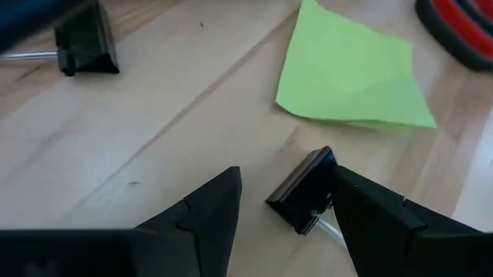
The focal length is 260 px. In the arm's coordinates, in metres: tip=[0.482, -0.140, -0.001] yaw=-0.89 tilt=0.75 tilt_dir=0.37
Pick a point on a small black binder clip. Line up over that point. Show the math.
Small black binder clip: at (303, 191)
Where the gripper would land: (286, 179)
Error right in the picture: about 0.004 m
Error up in the picture: about -0.006 m
Picture right, in the arm's axes = (cos(yaw), sin(yaw)) = (cos(-0.89), sin(-0.89)) = (0.629, -0.777)
Picture up, in the arm's axes = (-sin(yaw), cos(yaw)) = (0.777, 0.629)
Move = error right * picture right + error up * picture up = 0.004 * (0.629, -0.777) + (-0.006) * (0.777, 0.629) = (-0.002, -0.007) m
New position = tip + move = (0.482, -0.140) + (-0.002, -0.007) = (0.480, -0.147) m
Length of the move = sqrt((-0.002)^2 + (-0.007)^2) = 0.007 m
Lined up before moving (within 0.02 m)? 0.007 < 0.02, so yes
